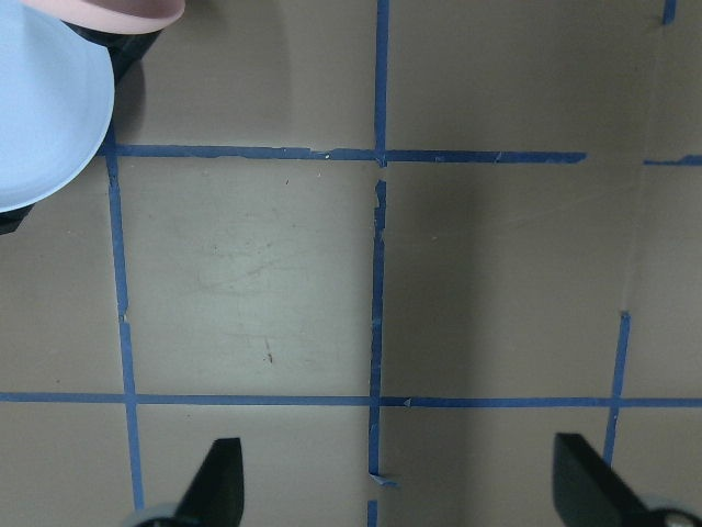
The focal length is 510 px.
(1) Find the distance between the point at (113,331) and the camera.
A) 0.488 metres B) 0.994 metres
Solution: A) 0.488 metres
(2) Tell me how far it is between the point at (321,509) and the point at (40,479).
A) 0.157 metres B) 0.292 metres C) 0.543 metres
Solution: B) 0.292 metres
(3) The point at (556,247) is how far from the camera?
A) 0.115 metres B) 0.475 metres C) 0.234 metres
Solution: B) 0.475 metres
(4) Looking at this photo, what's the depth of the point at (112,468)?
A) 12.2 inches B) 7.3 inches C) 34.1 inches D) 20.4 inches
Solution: D) 20.4 inches
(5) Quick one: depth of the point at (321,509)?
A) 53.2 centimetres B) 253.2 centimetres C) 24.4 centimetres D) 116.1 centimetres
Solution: A) 53.2 centimetres
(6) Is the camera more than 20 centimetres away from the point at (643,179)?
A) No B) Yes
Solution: B) Yes
